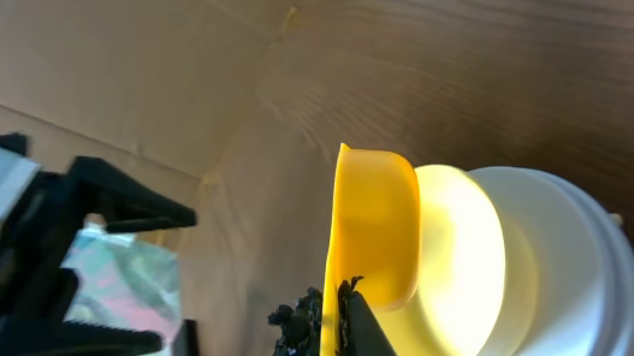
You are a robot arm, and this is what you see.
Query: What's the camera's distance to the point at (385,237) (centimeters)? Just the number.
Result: 12.4
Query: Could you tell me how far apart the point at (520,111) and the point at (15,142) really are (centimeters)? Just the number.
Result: 31.5
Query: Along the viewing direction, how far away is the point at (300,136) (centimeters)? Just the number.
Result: 60.2
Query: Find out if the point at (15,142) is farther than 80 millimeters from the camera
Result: yes
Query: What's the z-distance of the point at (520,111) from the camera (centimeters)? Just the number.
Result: 28.4
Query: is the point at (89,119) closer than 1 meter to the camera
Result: yes
